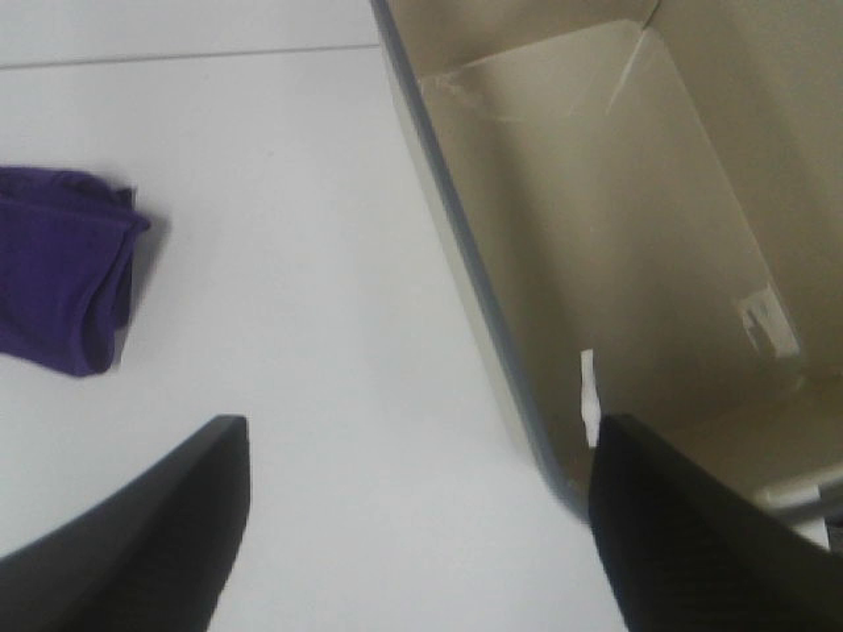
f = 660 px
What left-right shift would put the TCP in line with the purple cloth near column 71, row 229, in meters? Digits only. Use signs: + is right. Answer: -0.229
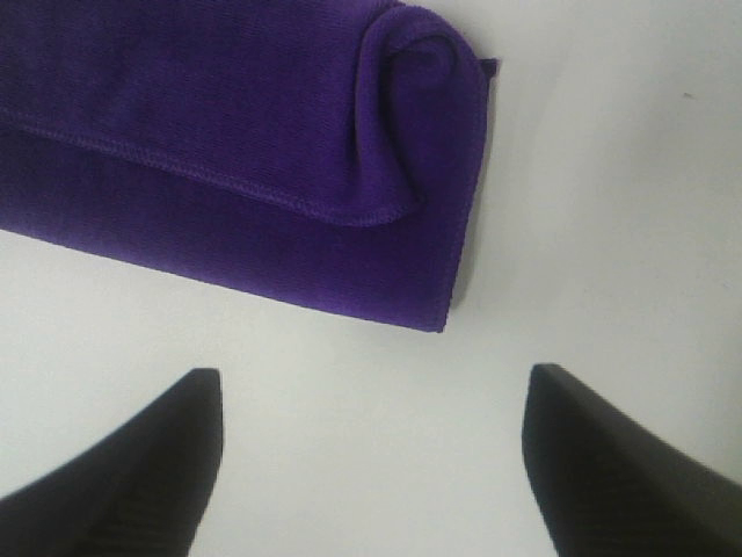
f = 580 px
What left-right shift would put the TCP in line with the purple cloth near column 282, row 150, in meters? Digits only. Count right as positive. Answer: -0.031
